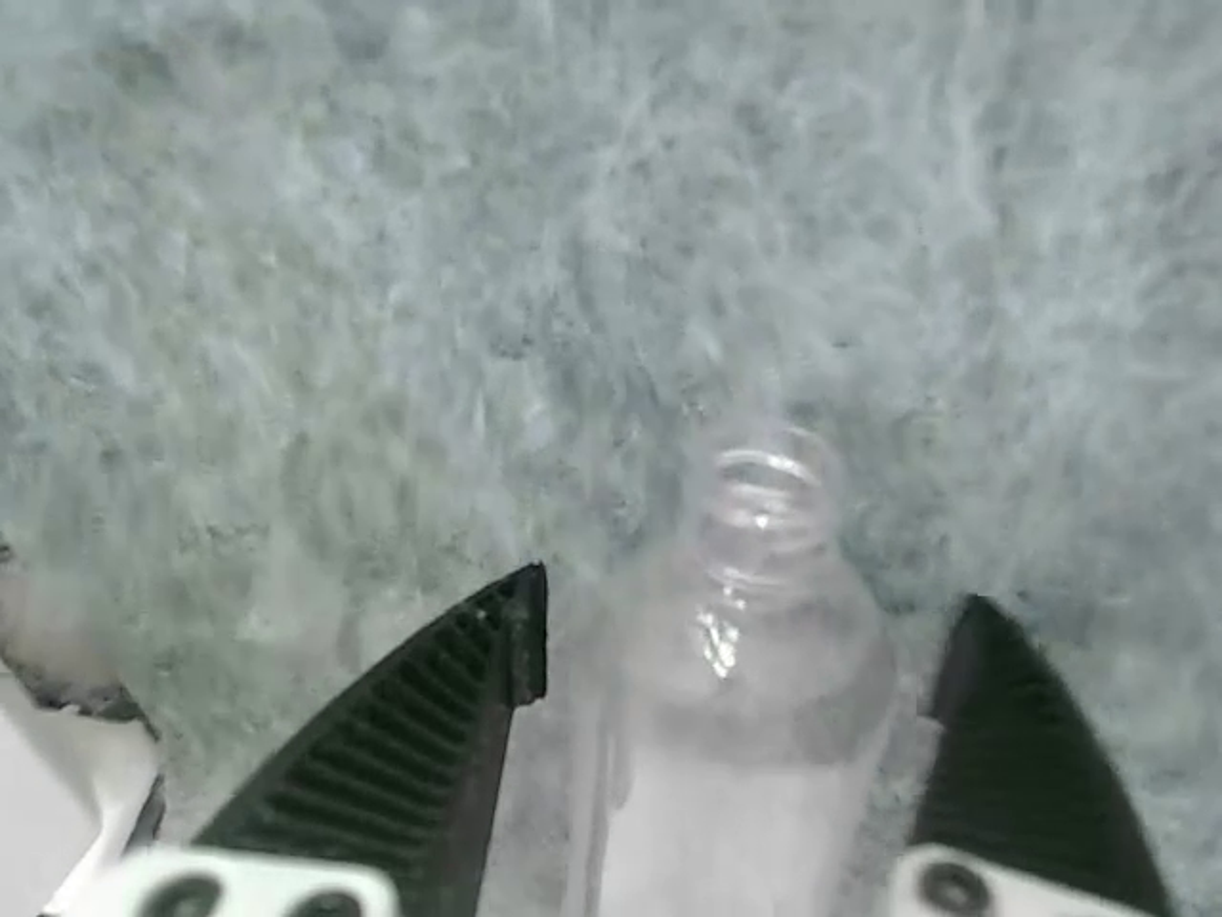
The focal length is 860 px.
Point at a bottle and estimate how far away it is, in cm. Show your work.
Position in the image: (736, 705)
Edges: (591, 663), (894, 686)
Size in pixels = sqrt((894 - 591)^2 + (686 - 663)^2) = 304 px
True size: about 4.8 cm
Depth = focal length * true size / size in pixels = 860 * 4.8 / 304 = 13.6 cm
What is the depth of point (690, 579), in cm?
13.5
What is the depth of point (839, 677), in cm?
13.2
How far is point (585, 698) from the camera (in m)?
0.146
